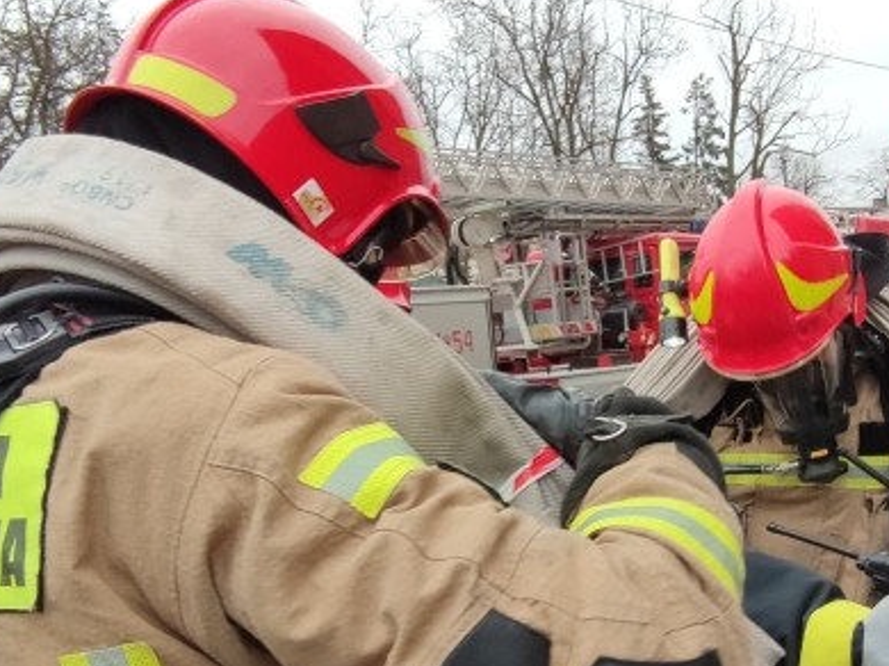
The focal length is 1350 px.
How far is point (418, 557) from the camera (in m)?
0.792
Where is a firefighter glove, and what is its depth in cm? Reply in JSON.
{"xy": [783, 612], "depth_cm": 111.4}
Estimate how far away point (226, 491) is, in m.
0.799
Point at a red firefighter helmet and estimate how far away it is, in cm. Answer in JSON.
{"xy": [295, 117], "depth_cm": 107.1}
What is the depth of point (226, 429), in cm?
80.8
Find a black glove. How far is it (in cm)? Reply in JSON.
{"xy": [602, 429], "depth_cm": 99.2}
